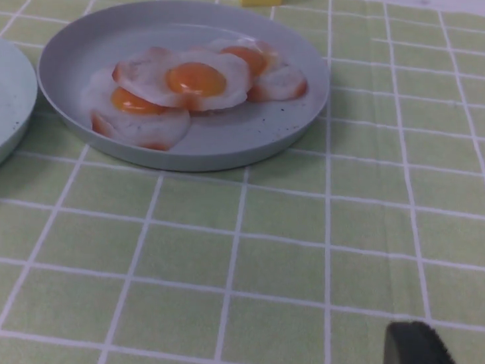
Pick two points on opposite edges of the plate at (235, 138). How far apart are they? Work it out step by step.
Actual size ~ 18.4 cm
Edge pixels: (39, 78), (327, 93)
Size in the image = sqrt((327 - 39)**2 + (93 - 78)**2) = 288 px
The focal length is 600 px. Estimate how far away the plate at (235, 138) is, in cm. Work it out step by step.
Distance from the camera = focal length * actual size / size in the image = 600 * 18.4 / 288 = 38.3 cm
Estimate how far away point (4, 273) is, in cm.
28.2
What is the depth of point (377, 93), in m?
0.423
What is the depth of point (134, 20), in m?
0.444
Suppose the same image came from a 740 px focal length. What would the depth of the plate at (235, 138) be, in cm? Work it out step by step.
Distance from the camera = focal length * actual size / size in the image = 740 * 18.4 / 288 = 47.3 cm
